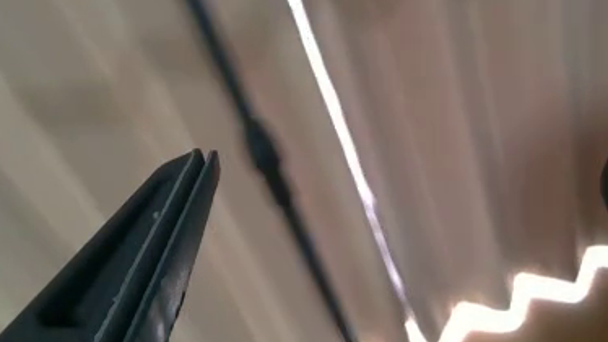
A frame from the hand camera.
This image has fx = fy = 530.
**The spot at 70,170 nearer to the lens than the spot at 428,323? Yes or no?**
Yes

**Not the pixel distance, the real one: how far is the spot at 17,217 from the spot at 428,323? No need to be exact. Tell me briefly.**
~0.74 metres

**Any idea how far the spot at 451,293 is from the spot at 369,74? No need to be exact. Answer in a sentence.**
It's about 0.51 metres.

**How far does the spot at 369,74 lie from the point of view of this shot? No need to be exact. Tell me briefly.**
Looks like 0.72 metres.

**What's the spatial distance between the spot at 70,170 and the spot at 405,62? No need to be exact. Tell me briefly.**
Estimated: 0.47 metres.

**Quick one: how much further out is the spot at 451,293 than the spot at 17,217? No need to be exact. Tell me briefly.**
Around 0.23 metres, I think.

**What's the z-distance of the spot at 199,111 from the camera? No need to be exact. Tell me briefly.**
0.72 metres or so.

